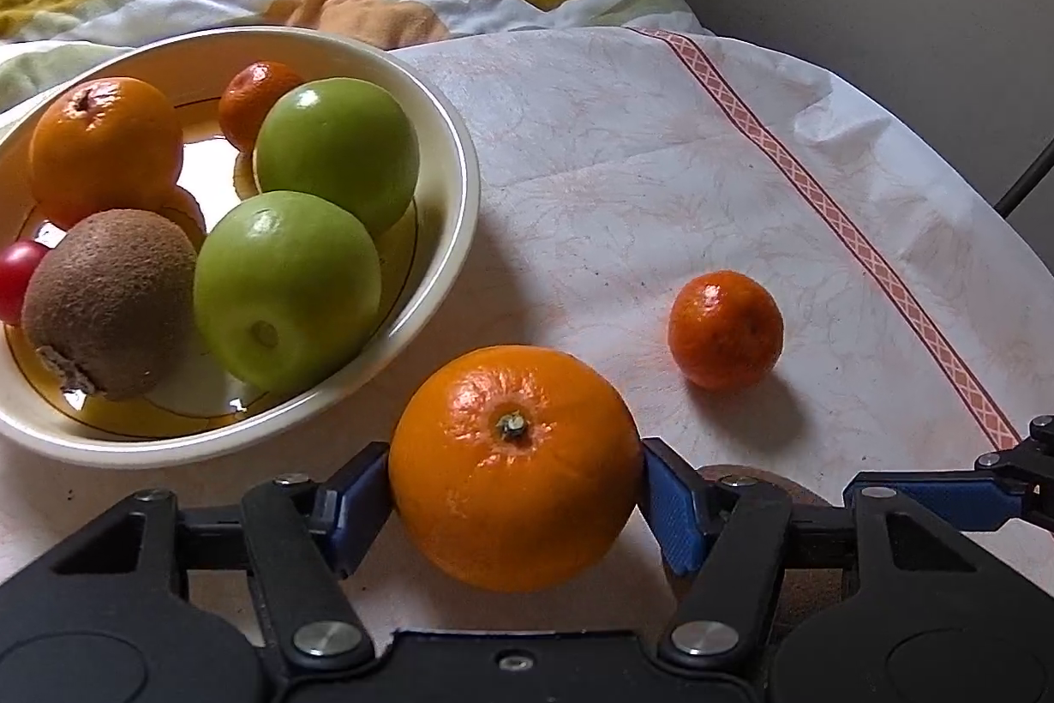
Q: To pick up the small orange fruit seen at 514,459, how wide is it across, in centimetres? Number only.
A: 5.3
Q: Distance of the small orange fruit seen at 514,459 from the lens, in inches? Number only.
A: 4.8
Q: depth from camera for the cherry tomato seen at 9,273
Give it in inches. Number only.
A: 6.4
